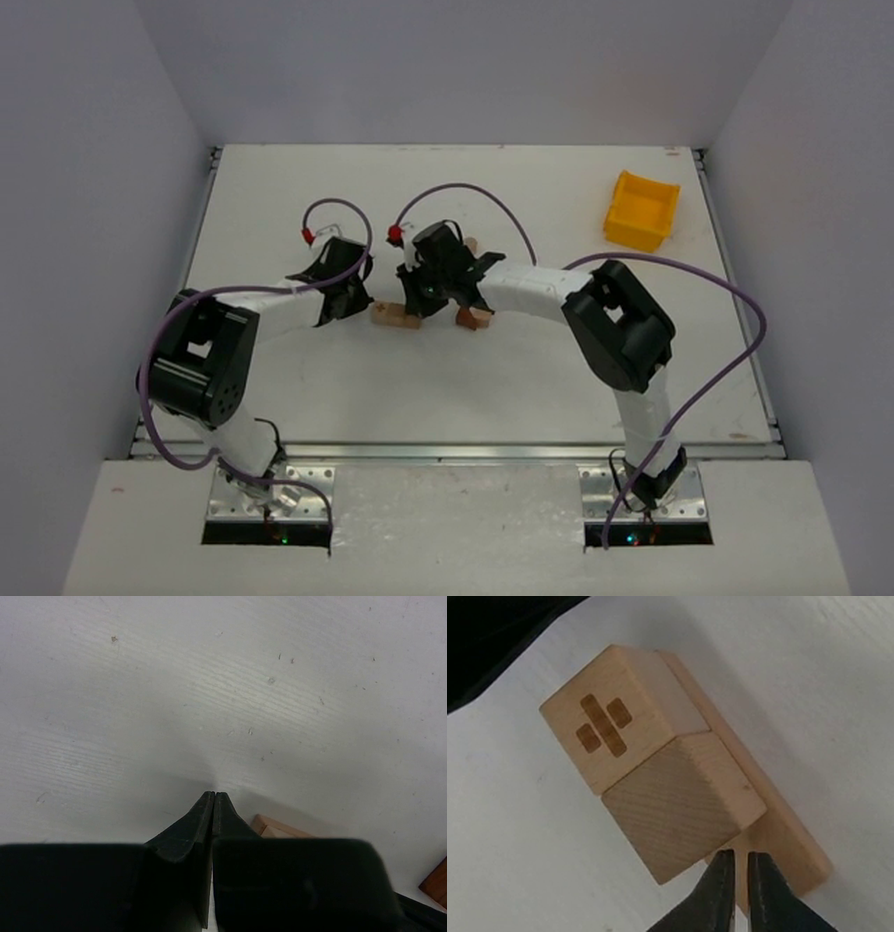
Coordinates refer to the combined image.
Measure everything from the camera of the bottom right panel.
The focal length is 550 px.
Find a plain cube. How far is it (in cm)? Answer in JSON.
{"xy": [676, 807], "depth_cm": 14.3}
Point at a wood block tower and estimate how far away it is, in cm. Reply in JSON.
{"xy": [658, 755], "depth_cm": 14.3}
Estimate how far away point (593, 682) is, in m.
0.144
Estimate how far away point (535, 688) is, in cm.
19.7
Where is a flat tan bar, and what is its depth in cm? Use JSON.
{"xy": [787, 839], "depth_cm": 16.7}
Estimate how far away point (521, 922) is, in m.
0.214
